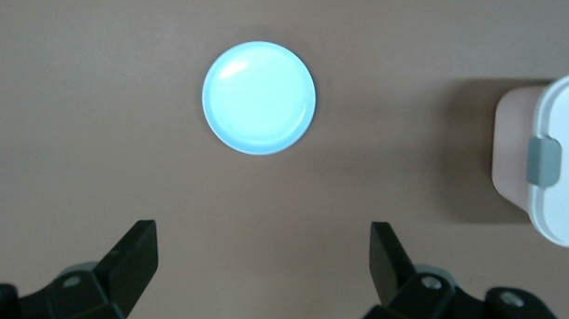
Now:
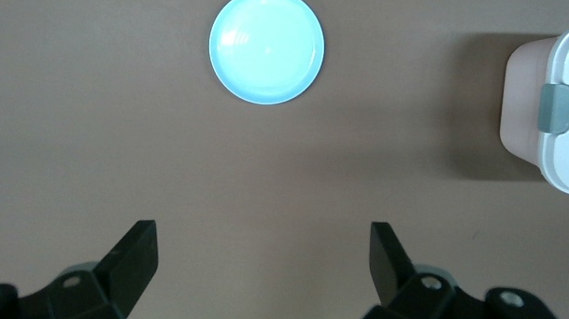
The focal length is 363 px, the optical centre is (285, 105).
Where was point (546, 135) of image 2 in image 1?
[534, 187]
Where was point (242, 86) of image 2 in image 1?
[235, 135]
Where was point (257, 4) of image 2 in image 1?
[249, 55]
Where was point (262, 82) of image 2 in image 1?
[255, 131]
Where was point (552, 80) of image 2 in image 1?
[538, 133]
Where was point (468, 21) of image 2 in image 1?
[456, 67]
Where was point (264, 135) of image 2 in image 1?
[258, 183]
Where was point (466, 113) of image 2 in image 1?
[458, 157]
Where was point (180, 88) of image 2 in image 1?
[175, 138]
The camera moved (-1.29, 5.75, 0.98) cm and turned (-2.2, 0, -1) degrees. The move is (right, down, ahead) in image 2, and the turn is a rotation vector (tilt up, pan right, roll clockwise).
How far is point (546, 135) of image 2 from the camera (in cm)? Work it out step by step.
Match in image 1: (534, 187)
Lens distortion: small
With the camera's turn undone = (534, 187) rotated by (2.2, 0, 1) degrees = (531, 177)
Disparity in y = 177 - 135 = 42 px
Pixels from centre = 177 - 105 = 72 px
Depth = (focal length * move down - pixels from centre * move ahead) / disparity = (363 * 5.75 - 72 * 0.98) / 42 = (2087.25 - 70.56) / 42 = 2016.69 / 42 = 48.0 cm
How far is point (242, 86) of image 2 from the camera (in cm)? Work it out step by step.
Match in image 1: (235, 135)
Lens distortion: small
With the camera's turn undone = (235, 135) rotated by (2.2, 0, 1) degrees = (235, 120)
Disparity in y = 120 - 86 = 34 px
Pixels from centre = 120 - 105 = 15 px
Depth = (focal length * move down - pixels from centre * move ahead) / disparity = (363 * 5.75 - 15 * 0.98) / 34 = (2087.25 - 14.7) / 34 = 2072.55 / 34 = 61.0 cm
